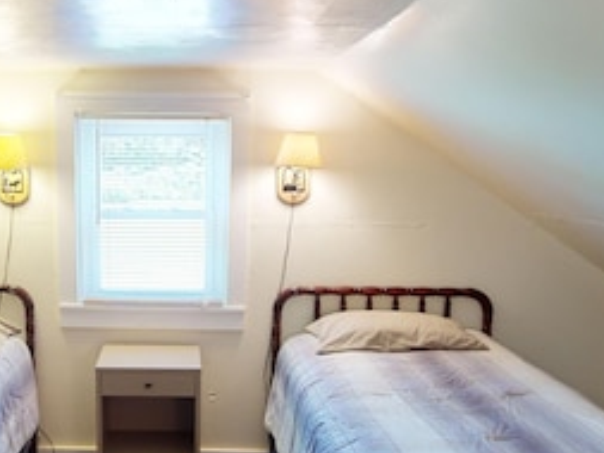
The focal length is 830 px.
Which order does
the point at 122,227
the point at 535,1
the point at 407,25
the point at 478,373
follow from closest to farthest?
the point at 535,1 < the point at 407,25 < the point at 478,373 < the point at 122,227

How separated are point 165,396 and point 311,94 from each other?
1.58 meters

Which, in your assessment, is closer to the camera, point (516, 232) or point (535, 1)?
point (535, 1)

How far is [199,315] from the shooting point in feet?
13.1

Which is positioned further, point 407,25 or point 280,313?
point 280,313

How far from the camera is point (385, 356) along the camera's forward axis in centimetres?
361

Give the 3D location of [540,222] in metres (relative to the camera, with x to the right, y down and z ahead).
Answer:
(1.08, 0.00, 4.09)

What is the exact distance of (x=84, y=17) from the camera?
8.49 feet

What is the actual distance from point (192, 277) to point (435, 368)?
1.29 m

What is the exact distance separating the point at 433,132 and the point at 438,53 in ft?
3.30

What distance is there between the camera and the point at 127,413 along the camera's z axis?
12.8 feet

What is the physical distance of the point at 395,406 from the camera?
2893 mm

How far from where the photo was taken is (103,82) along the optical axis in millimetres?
3878

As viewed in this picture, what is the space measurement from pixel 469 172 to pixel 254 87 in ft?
3.56

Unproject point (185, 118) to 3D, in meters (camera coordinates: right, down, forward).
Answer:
(-0.57, -0.52, 3.97)

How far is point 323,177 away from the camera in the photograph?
406 cm

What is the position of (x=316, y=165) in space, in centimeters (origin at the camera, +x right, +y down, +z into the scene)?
(5, -27, 391)

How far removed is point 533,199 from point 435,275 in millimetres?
628

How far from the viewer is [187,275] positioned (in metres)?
4.08

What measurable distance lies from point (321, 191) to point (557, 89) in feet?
5.58

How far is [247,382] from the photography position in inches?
160

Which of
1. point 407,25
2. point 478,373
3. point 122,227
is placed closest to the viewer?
point 407,25
